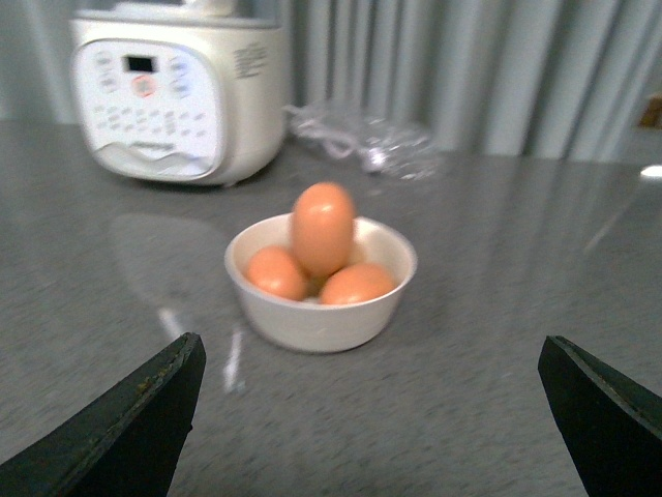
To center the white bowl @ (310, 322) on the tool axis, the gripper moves 0.8 inches left and 3.0 inches down.
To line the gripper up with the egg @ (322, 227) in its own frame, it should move 0.6 inches left and 1.6 inches down.
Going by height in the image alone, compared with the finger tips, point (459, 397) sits lower.
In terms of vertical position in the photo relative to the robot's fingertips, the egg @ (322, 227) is further up.
